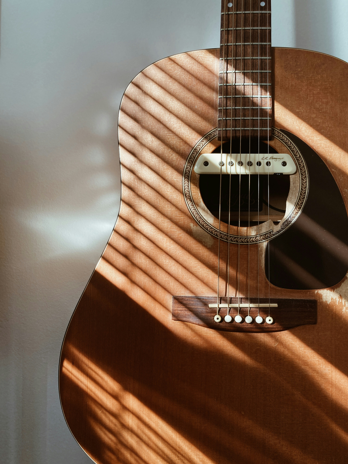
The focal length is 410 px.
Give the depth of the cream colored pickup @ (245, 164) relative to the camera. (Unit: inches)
About 17.5 inches.

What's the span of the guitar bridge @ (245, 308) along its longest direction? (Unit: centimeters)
It's 14.6 centimeters long.

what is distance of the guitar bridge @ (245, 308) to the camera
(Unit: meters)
It's roughly 0.421 meters from the lens.

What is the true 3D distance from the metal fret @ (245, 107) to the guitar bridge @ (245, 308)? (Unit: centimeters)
Around 21.4 centimeters.

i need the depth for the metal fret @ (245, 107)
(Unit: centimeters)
Close to 44.9 centimeters.

